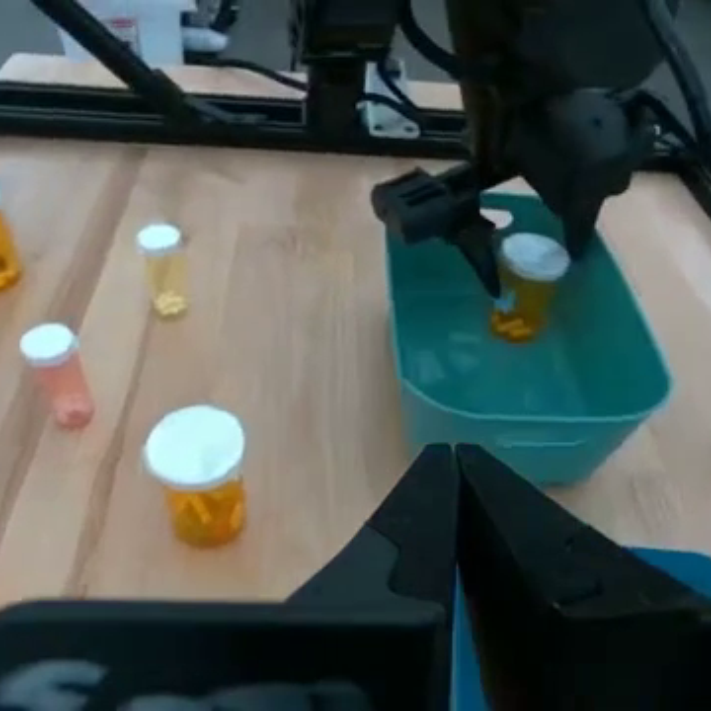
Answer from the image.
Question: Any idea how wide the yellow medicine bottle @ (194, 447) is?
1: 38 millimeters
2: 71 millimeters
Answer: 1

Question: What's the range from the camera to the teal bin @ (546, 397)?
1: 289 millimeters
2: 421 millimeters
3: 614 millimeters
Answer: 2

